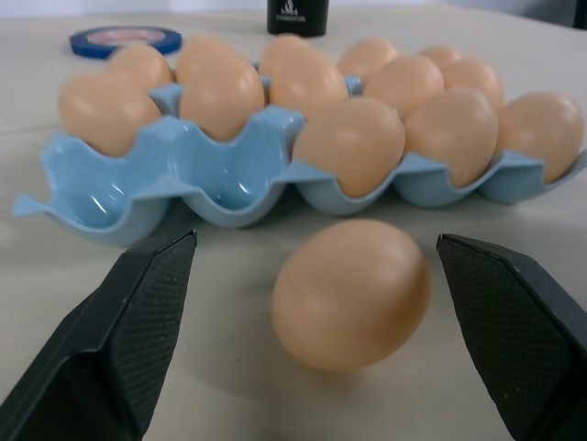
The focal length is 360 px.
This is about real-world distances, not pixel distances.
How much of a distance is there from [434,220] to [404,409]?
93 millimetres

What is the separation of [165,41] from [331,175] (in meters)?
0.334

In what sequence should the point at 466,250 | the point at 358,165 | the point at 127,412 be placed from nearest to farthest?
the point at 127,412, the point at 466,250, the point at 358,165

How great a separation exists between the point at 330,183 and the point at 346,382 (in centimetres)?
7.0

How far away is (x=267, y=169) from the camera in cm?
14.8

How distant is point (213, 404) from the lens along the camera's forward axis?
0.320 feet

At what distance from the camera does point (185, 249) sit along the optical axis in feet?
0.318

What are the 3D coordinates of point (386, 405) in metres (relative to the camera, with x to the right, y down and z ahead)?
(0.026, 0.051, 0.098)

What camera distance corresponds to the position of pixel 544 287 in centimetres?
6.6

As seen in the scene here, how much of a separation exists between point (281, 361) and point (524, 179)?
0.428 feet

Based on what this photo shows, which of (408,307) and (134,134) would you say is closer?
(408,307)

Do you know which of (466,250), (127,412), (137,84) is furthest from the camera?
(137,84)

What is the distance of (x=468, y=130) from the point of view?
0.467 feet

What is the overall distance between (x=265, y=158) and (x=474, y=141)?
0.084m

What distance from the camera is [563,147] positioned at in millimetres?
147

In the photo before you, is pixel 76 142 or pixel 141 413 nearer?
pixel 141 413

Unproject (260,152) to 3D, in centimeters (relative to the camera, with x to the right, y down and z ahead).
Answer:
(-1.3, -2.9, 14.9)

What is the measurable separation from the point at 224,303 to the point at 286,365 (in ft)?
0.102

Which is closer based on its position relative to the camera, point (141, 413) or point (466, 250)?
point (141, 413)

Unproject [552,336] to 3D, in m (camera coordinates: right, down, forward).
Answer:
(0.044, 0.019, 0.060)

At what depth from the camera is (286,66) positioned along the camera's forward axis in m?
0.172

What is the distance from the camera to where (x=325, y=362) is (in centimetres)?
9.3

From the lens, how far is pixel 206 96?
0.531ft
